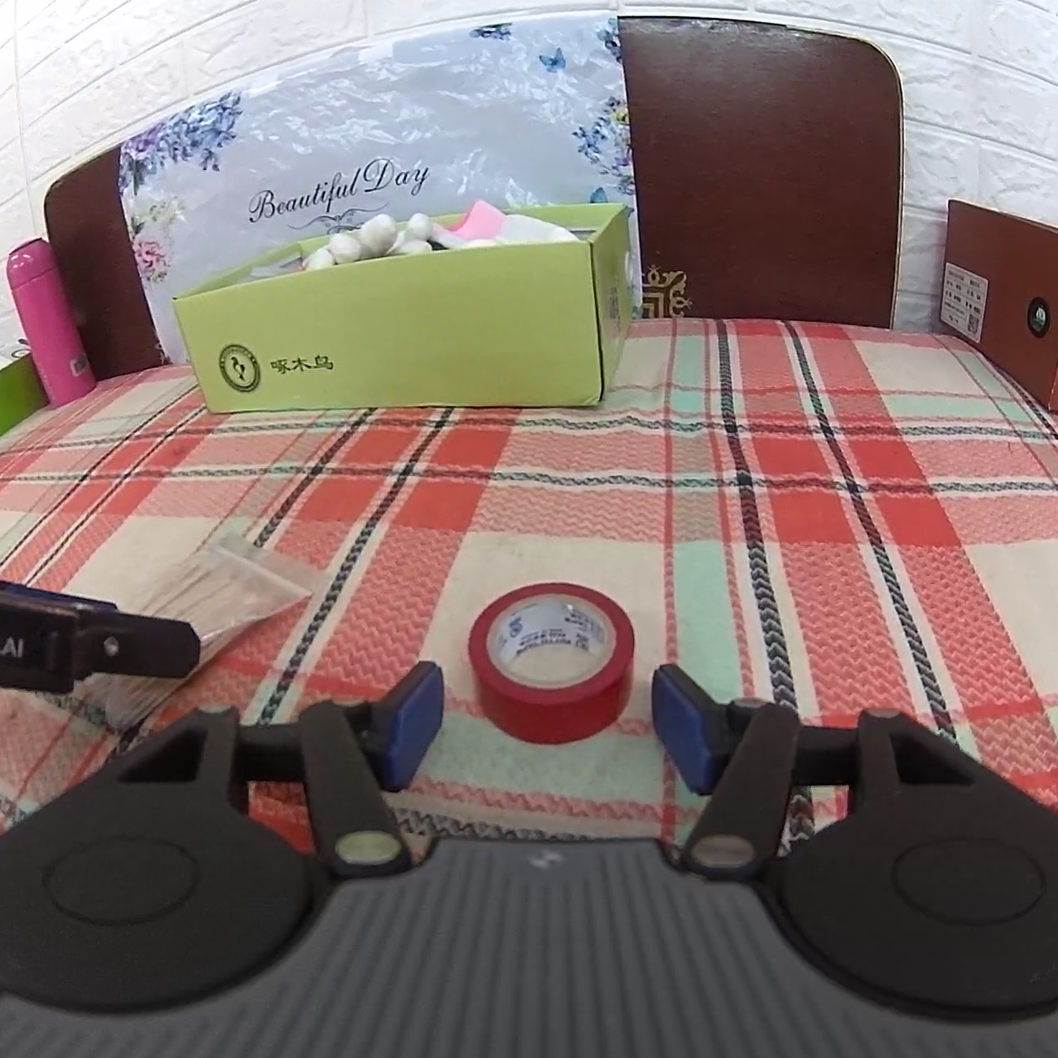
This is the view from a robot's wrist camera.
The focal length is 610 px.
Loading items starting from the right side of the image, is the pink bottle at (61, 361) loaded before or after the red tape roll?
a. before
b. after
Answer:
b. after
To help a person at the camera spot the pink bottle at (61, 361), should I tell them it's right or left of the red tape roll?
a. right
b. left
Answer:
b. left
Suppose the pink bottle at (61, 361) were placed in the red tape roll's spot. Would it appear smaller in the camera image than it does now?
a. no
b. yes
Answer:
a. no
